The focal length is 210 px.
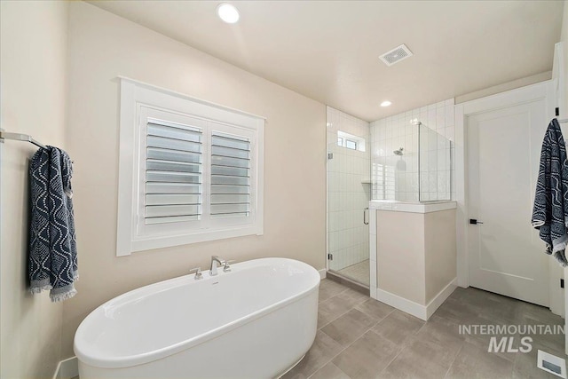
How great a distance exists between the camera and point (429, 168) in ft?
9.25

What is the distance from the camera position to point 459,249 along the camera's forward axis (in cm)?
281

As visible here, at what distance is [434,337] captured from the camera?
72.8 inches

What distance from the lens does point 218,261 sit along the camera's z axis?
5.90 feet

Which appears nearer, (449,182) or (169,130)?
(169,130)

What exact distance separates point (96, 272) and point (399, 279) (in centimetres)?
282

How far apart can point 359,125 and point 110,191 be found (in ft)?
11.9

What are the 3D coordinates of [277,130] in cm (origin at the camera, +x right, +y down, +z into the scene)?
(-8, -74, 255)

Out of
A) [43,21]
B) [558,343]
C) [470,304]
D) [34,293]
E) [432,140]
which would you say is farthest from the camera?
[432,140]

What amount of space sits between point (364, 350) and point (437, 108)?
3.25 m

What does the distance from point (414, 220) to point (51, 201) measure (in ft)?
9.19

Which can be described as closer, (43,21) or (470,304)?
(43,21)

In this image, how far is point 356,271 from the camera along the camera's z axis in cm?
323

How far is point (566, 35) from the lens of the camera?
1409 mm

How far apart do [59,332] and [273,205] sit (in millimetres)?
1935

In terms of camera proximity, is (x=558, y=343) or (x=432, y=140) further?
(x=432, y=140)

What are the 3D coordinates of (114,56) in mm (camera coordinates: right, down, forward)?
(-1298, -1022, 1580)

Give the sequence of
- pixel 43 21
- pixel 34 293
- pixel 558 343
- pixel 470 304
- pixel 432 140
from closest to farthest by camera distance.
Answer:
pixel 34 293
pixel 43 21
pixel 558 343
pixel 470 304
pixel 432 140

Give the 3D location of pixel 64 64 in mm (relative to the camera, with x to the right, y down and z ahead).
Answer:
(-1463, -834, 1371)

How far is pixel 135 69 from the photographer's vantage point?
5.44 feet

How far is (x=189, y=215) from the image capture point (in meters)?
1.89

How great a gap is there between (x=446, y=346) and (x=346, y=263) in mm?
1647

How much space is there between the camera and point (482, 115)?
8.87ft
